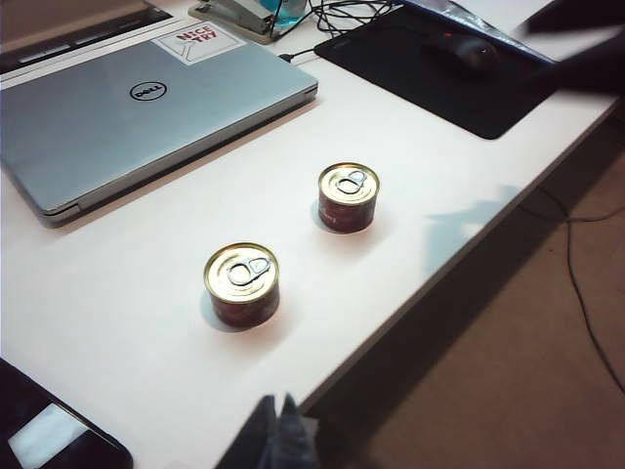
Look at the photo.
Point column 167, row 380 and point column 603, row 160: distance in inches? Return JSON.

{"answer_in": 62.6}

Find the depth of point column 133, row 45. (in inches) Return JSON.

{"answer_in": 22.2}

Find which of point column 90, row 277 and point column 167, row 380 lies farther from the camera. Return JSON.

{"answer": "point column 90, row 277"}

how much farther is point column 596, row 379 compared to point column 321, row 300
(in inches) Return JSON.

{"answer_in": 24.4}

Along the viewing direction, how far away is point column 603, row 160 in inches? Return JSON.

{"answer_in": 57.6}

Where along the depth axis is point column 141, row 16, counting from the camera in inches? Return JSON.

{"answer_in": 26.8}

